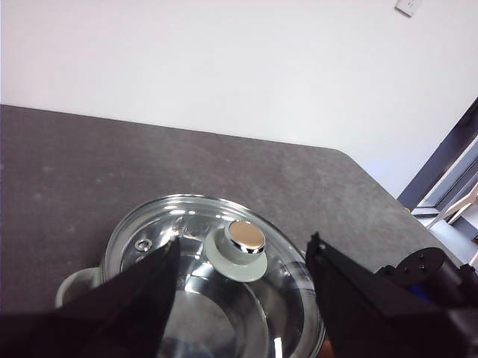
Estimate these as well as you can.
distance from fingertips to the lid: 36.4 cm
